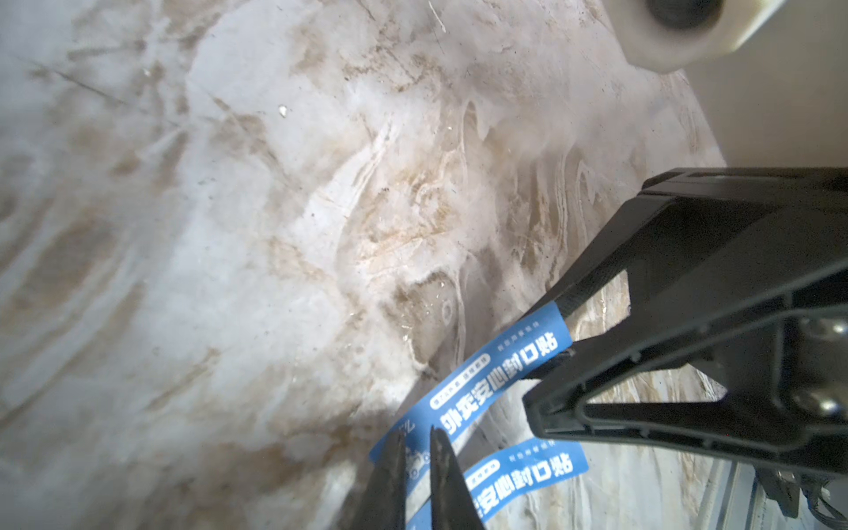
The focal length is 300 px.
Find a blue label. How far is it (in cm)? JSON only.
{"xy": [525, 346], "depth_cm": 10.3}
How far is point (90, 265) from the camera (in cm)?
7.1
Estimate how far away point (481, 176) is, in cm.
14.8
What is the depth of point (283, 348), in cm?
8.7
